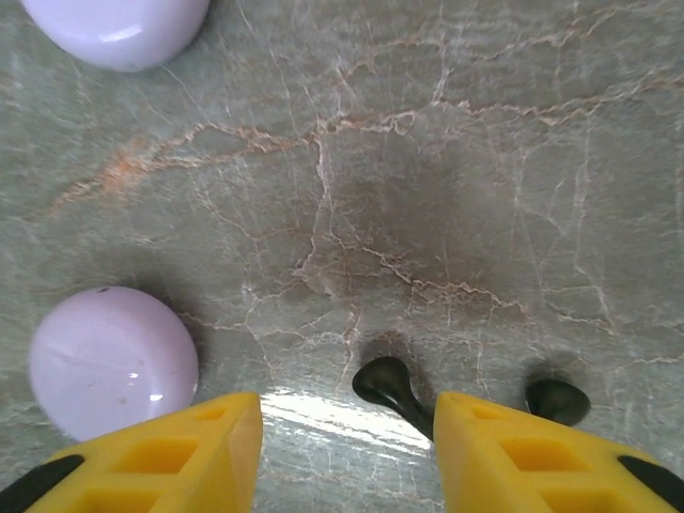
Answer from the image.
camera range to the lilac puck at (112,358) ... 11.5 cm.
pixel (25,381) camera distance ... 14.4 cm.
farther target (pixel (198,416), the tabletop at (428,160)) ... The tabletop at (428,160).
